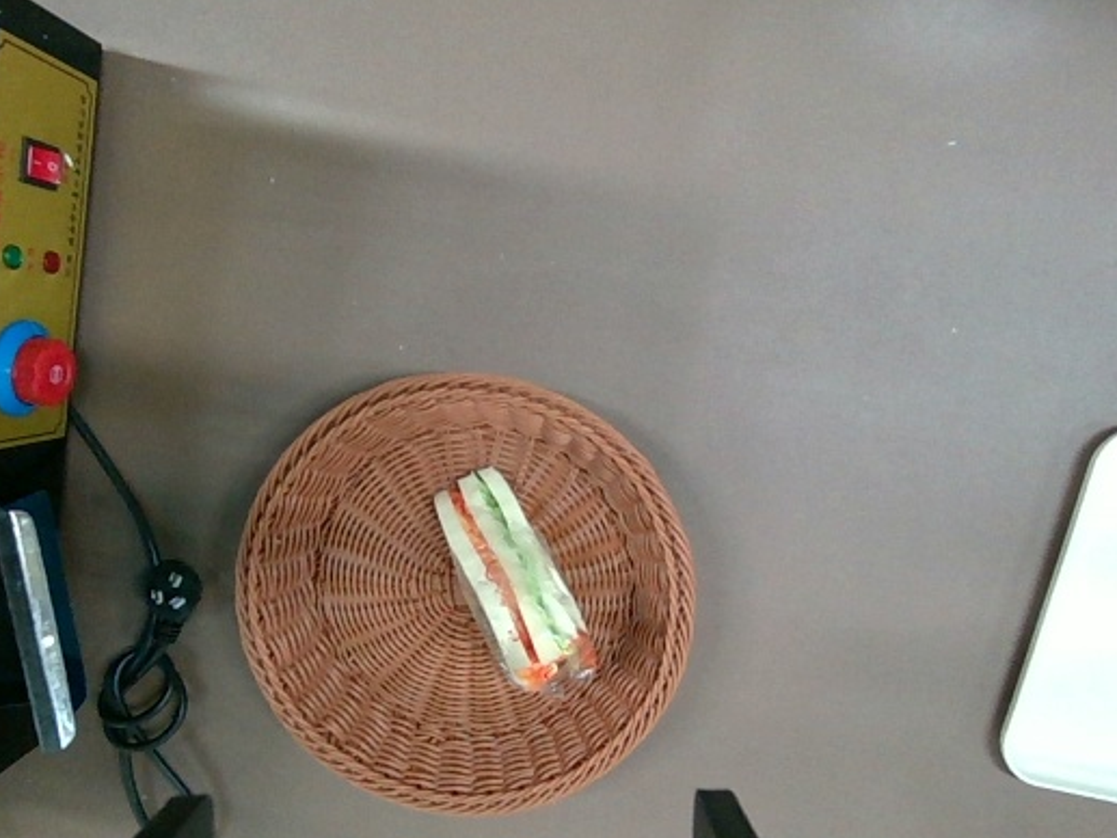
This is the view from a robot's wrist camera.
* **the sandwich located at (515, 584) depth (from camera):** 48.6 cm
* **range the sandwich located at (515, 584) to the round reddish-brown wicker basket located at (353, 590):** 14.9 cm
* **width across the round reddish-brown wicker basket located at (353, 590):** 29.2 cm
